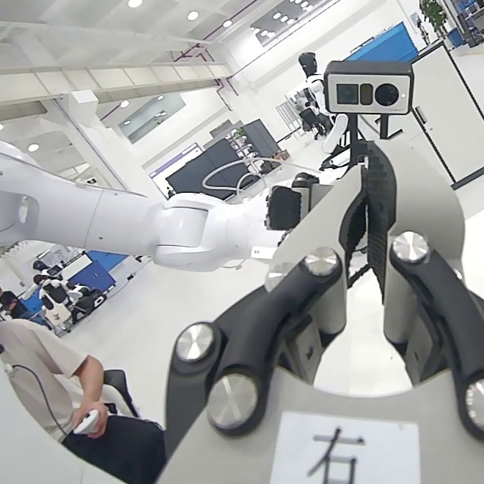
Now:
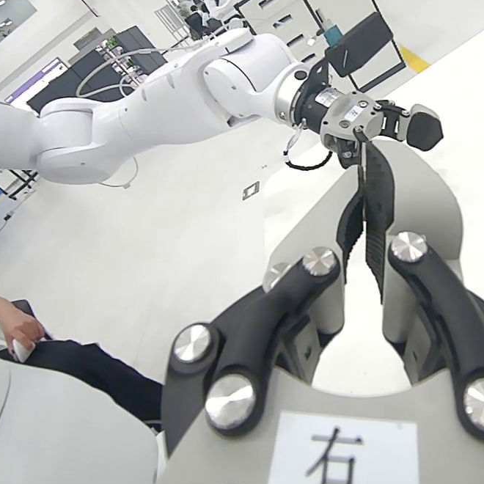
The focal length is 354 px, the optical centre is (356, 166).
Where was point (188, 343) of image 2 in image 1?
on the gripper
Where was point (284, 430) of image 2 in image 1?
on the gripper
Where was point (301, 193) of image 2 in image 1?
hidden
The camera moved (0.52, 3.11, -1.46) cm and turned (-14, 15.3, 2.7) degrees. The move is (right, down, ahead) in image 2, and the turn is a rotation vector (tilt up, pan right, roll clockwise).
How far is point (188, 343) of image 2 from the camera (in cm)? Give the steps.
In image 1: it moves with the camera, so can't triangulate
Estimated depth ≈ 6.9 cm
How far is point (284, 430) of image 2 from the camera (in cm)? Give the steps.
In image 1: it moves with the camera, so can't triangulate
Estimated depth ≈ 5.8 cm
